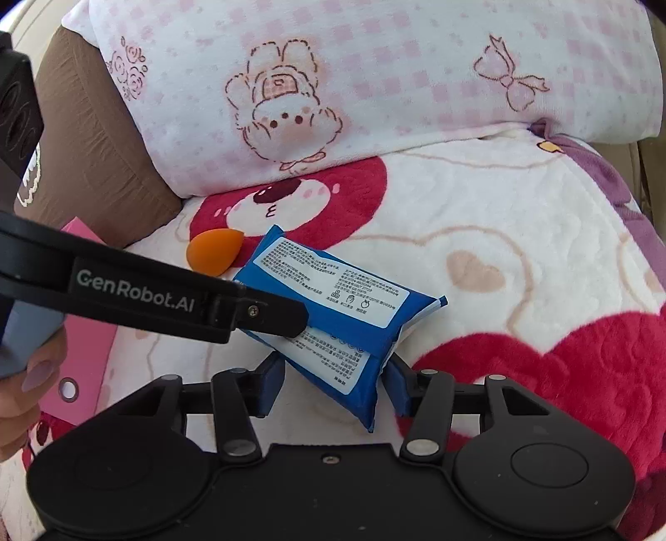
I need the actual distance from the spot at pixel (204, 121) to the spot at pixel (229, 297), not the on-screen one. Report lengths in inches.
10.5 in or so.
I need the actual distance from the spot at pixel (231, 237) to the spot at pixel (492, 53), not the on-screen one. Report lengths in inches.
11.0 in or so.
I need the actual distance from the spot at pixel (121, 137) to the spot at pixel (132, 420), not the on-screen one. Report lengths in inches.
15.2 in or so.
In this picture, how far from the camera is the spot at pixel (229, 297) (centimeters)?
It's roughly 8.4 cm from the lens.
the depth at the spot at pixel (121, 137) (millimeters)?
Close to 290 mm.
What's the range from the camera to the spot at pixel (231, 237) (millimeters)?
I'd estimate 248 mm.
